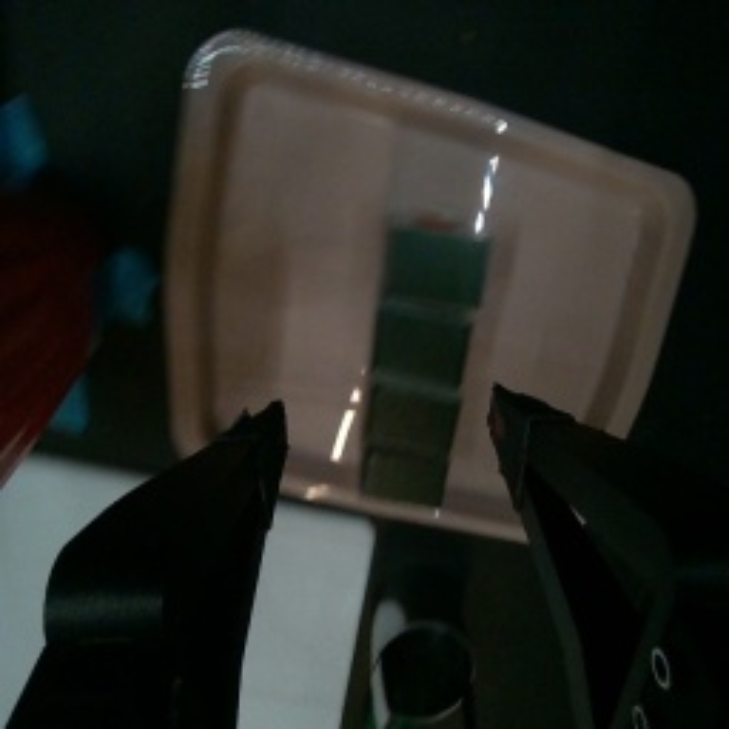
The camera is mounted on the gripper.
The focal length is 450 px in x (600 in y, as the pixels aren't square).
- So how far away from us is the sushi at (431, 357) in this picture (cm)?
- 19.4 cm
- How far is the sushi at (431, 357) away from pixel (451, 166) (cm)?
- 6.1 cm
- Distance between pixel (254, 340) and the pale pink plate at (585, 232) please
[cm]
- 15.4 cm
